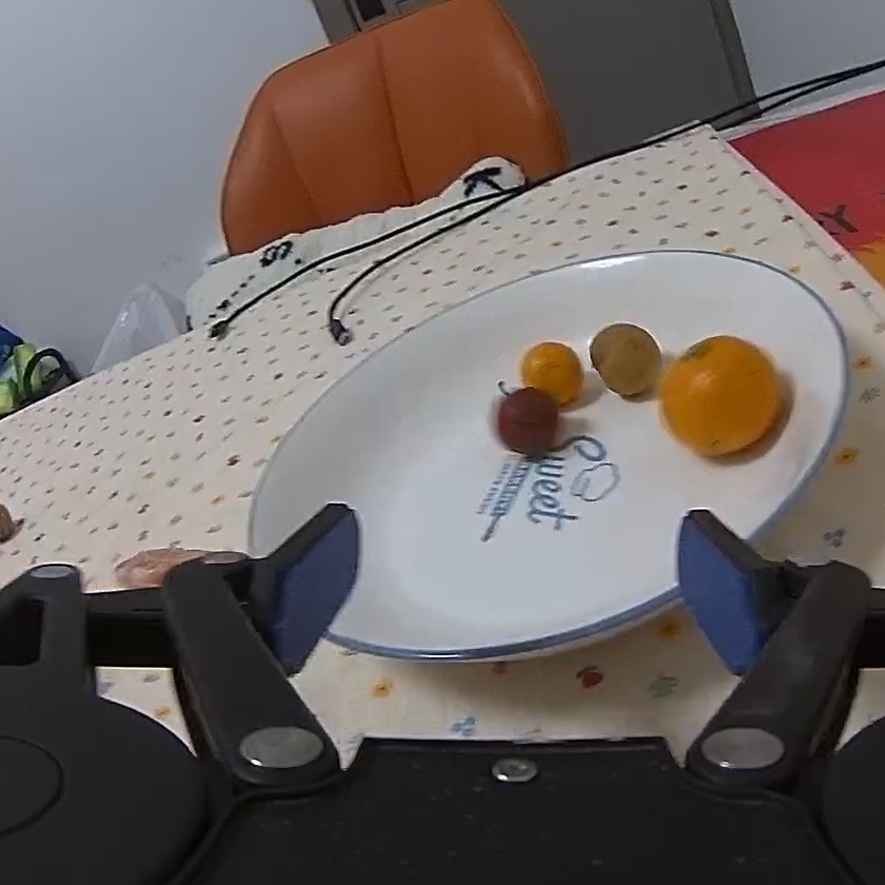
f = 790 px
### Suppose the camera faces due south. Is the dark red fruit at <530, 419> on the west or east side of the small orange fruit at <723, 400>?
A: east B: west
A

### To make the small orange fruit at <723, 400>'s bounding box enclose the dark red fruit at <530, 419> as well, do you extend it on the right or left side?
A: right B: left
B

